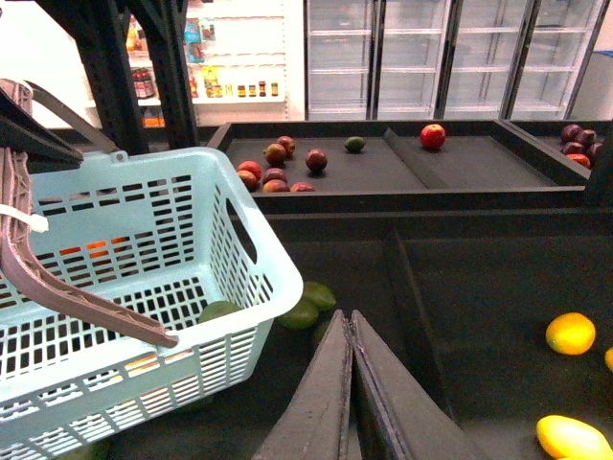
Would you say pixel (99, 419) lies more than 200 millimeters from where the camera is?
Yes
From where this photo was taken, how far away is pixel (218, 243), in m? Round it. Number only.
0.53
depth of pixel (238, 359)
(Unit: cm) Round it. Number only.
41
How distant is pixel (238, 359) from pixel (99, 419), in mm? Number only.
138
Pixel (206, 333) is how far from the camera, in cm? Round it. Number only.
30
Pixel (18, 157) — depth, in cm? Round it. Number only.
27
